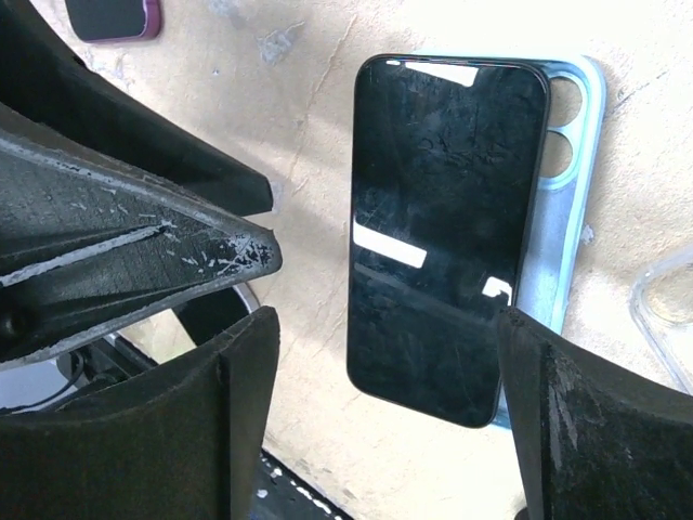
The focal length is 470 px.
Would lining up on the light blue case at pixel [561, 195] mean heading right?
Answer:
Yes.
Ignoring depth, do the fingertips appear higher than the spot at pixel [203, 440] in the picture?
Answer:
Yes.
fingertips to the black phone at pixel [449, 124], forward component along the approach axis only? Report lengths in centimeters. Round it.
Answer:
6 centimeters.
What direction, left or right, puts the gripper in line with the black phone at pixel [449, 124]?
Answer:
Right.
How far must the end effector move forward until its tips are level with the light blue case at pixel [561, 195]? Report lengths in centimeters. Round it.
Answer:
4 centimeters.
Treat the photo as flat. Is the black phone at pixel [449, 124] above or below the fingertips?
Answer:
Above.
